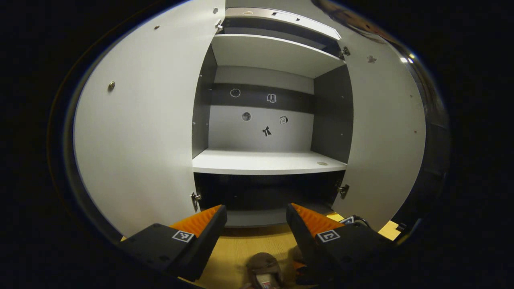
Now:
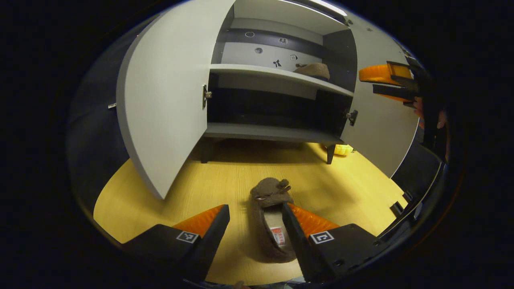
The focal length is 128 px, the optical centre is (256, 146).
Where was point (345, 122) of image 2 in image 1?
[336, 195]
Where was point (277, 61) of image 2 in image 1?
[266, 128]
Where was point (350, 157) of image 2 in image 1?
hidden
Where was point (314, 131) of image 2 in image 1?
[306, 205]
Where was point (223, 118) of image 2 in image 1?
[217, 199]
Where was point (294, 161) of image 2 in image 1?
[288, 230]
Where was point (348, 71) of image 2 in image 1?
[342, 135]
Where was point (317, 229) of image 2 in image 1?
on the gripper
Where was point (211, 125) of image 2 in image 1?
hidden
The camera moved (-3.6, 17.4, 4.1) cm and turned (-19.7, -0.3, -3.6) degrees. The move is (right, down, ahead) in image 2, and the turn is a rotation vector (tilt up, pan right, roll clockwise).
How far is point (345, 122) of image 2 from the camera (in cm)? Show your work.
Same point in image 1: (336, 195)
Lens distortion: too large to triangulate
Estimated depth: about 38.5 cm
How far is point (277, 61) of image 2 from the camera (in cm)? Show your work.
Same point in image 1: (266, 128)
Lens distortion: too large to triangulate
Estimated depth: about 47.5 cm
